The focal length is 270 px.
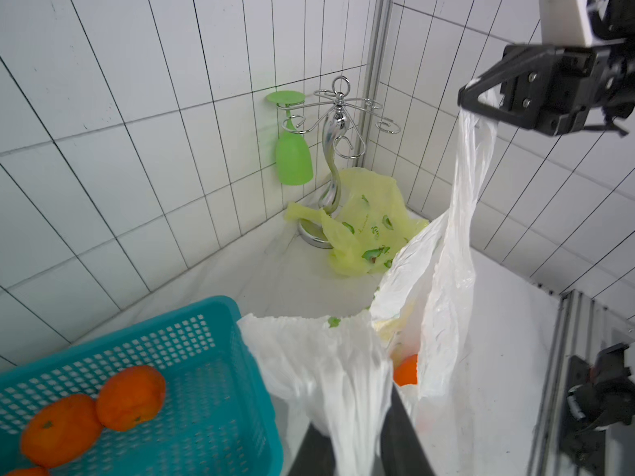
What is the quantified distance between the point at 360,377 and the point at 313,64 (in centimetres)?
65.3

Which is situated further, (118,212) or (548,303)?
(548,303)

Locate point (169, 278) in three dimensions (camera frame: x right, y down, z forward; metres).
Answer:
(-0.302, 0.080, 0.619)

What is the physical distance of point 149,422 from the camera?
0.44 meters

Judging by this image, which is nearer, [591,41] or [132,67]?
[591,41]

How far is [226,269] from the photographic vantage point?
2.049 feet

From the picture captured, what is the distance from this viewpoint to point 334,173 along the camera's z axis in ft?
2.02

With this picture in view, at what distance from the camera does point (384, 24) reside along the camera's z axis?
644 millimetres

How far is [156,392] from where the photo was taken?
0.42 meters

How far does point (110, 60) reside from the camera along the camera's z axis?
1.251ft

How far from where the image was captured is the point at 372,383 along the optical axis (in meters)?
0.08

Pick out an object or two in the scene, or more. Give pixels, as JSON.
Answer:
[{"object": "green glass", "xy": [293, 159]}, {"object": "chrome glass rack", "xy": [334, 132]}]

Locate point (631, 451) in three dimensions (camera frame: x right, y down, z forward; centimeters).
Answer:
(55.3, 35.5, 40.7)

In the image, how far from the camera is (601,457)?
395 mm

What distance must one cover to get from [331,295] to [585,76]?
0.50 metres

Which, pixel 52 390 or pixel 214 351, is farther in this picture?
pixel 214 351

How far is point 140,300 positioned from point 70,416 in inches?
8.51

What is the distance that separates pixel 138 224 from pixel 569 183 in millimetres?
854
